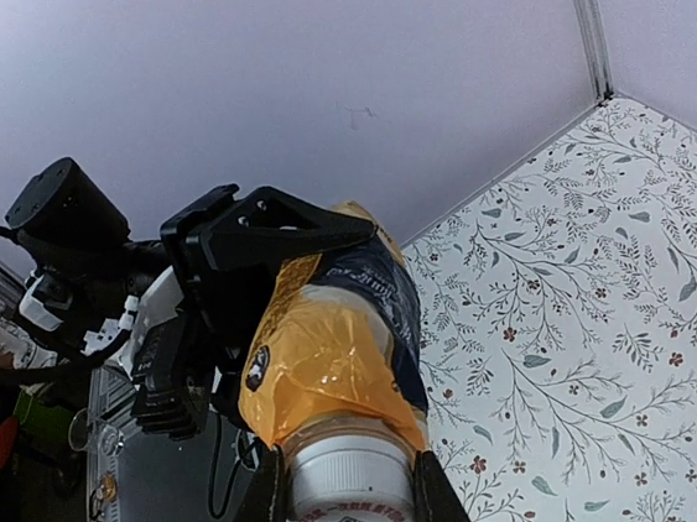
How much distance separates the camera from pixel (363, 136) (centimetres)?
59.2

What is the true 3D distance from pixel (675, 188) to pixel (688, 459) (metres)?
0.368

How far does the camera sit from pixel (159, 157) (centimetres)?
50.7

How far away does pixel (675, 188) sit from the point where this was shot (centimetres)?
46.6

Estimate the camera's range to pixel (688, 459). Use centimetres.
29.1

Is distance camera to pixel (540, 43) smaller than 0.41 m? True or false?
false

